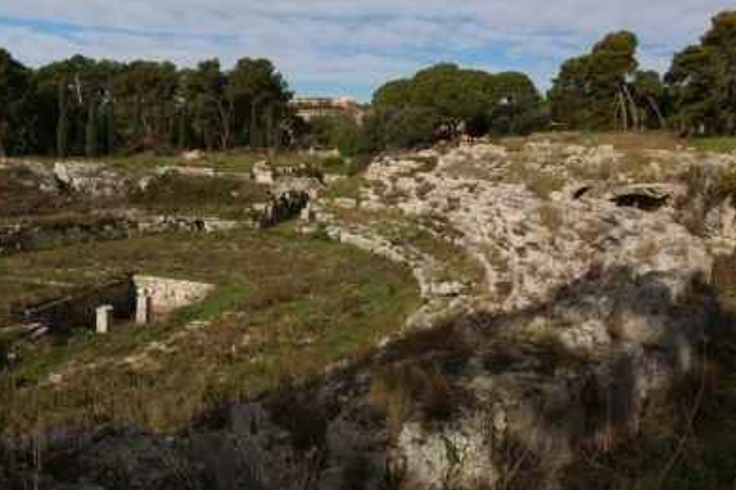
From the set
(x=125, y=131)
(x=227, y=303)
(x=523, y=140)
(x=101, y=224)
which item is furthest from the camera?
(x=125, y=131)

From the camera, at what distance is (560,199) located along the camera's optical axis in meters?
20.0

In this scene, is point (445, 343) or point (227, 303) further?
point (227, 303)

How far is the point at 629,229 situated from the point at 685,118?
33.8m

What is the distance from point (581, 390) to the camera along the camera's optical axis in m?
6.07

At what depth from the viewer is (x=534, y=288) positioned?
1184 centimetres

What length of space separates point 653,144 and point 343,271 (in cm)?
1216

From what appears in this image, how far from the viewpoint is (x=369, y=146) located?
183 feet

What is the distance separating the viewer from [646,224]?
13744mm

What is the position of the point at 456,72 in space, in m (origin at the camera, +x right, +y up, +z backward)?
(8.28, 16.94, -71.50)

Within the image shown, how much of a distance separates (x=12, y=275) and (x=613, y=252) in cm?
1825

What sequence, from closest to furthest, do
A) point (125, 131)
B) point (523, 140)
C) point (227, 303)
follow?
1. point (227, 303)
2. point (523, 140)
3. point (125, 131)

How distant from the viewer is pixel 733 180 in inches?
607

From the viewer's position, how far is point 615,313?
306 inches

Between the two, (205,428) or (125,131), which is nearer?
(205,428)

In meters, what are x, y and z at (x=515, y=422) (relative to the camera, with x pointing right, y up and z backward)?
(1.07, -1.34, -5.28)

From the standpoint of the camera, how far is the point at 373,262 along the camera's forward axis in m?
23.7

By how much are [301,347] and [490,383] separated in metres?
8.46

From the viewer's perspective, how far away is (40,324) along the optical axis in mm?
16064

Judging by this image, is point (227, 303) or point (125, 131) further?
point (125, 131)

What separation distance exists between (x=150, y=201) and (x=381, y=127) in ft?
79.4

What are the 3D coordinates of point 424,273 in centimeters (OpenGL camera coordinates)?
(143, -82, -1925)

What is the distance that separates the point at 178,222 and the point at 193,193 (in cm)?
595
